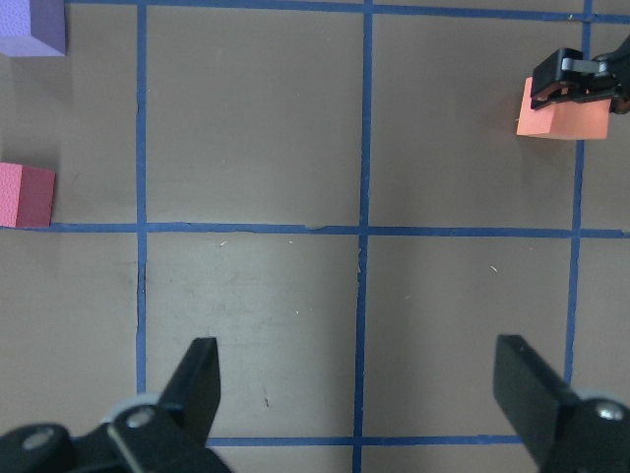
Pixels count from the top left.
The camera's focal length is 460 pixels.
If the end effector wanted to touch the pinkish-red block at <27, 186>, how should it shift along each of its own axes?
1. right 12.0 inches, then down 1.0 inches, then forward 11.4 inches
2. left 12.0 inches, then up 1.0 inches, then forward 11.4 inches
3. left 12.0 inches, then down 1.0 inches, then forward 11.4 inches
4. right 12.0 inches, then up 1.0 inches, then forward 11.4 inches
2
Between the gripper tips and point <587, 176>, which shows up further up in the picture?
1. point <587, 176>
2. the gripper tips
1
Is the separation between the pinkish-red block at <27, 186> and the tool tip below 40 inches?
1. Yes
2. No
1
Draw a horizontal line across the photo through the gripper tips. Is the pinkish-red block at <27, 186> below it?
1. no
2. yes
1
